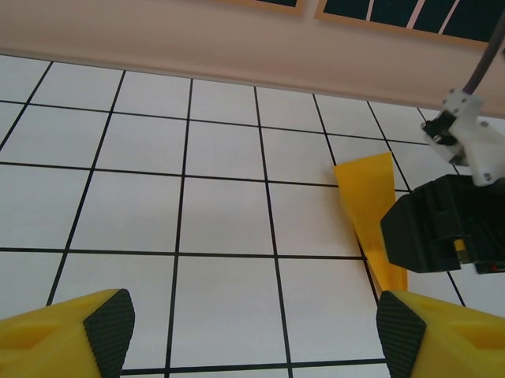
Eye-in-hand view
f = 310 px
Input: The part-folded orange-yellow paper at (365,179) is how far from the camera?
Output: Approximately 0.378 metres
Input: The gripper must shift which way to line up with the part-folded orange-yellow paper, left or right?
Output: Right
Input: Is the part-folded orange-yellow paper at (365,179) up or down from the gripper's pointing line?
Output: Down
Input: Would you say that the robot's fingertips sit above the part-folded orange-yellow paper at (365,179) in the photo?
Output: No
